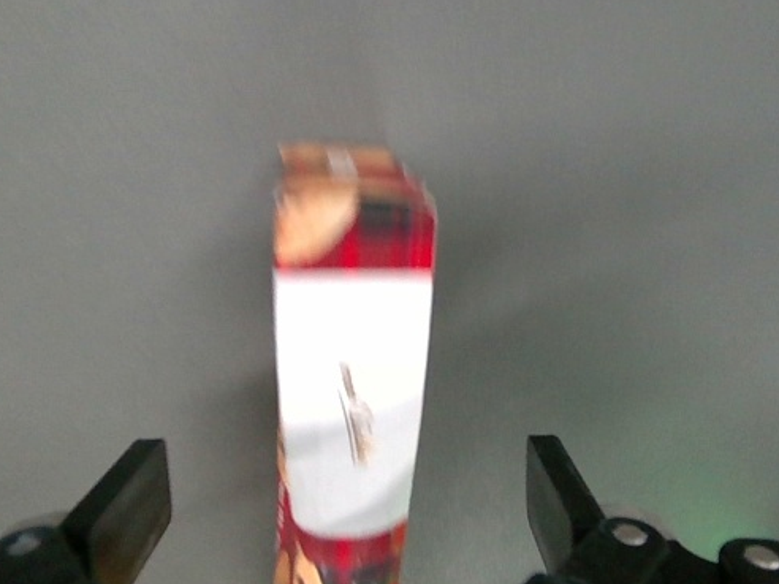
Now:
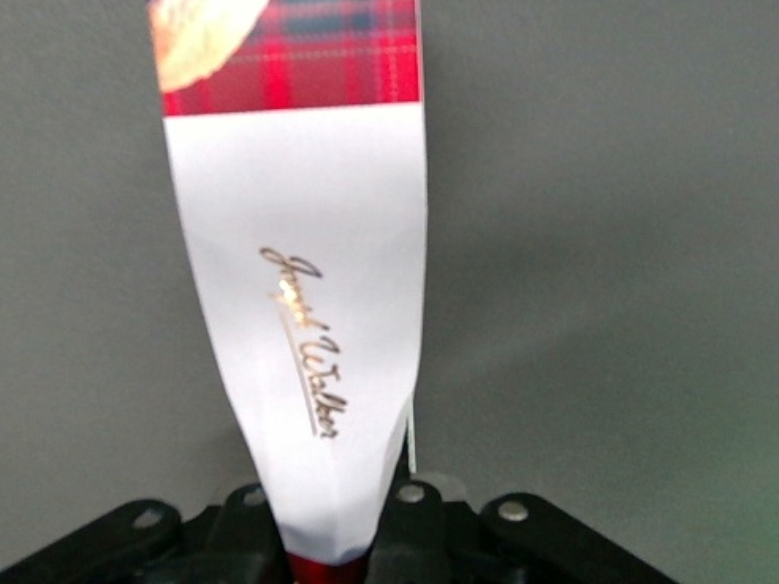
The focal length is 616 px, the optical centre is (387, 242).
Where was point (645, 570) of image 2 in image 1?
on the gripper
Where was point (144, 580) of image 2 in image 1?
on the gripper
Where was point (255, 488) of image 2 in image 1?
on the gripper
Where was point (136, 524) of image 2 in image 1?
on the gripper
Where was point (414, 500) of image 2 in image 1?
on the gripper
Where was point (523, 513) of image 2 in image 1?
on the gripper
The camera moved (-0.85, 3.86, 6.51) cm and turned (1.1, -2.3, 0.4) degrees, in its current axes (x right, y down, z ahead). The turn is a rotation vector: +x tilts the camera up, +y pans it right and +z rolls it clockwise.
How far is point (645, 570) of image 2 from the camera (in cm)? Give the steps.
Match in image 1: it moves with the camera, so can't triangulate
Depth ≈ 9.3 cm
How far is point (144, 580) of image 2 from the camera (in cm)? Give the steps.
Match in image 1: it moves with the camera, so can't triangulate
Depth ≈ 10.4 cm
